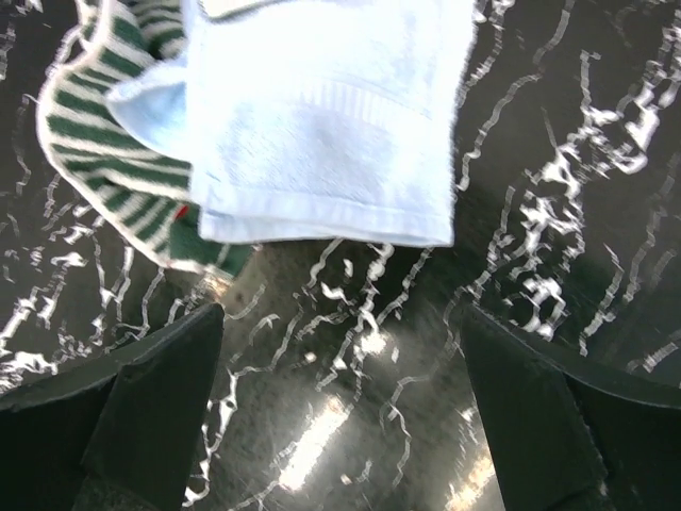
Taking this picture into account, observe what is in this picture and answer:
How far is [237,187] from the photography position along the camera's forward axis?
0.692ft

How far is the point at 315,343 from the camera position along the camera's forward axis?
293mm

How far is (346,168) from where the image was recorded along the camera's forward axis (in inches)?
9.26

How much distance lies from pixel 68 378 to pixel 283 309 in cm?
20.9

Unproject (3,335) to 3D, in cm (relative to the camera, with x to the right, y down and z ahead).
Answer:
(-24.1, 5.3, 29.1)

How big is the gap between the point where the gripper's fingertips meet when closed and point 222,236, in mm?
105

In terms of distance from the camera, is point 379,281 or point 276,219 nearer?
point 276,219

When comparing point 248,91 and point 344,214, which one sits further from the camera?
point 344,214

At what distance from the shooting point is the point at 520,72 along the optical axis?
0.964 feet

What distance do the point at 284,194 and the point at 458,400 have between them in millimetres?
189

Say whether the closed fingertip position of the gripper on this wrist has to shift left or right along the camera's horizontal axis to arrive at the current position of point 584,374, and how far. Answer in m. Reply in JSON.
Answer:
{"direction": "right", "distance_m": 0.050}

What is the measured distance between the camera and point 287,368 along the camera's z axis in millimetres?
292

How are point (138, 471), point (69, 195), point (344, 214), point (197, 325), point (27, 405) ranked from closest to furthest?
point (27, 405), point (138, 471), point (197, 325), point (344, 214), point (69, 195)

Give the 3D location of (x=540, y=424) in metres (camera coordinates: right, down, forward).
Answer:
(0.042, 0.036, 0.090)

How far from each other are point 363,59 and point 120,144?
0.492 feet

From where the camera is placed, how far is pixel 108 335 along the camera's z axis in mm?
291

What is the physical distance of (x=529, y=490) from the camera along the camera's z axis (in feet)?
0.311

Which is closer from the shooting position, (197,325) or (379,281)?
(197,325)

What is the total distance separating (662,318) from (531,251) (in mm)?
106

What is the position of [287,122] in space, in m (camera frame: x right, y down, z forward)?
(-0.030, -0.073, 0.220)

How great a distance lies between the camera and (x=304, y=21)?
8.89 inches

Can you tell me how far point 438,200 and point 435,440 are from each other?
0.168m

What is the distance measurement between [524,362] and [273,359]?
0.220 metres

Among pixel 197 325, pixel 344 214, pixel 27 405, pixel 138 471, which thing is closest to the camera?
pixel 27 405

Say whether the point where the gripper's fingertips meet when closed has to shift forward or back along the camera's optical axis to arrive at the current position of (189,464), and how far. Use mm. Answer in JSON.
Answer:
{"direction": "back", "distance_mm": 32}

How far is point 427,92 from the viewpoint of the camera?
0.873ft

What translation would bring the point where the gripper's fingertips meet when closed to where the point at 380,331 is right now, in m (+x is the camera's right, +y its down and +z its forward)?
(0.027, 0.031, 0.144)
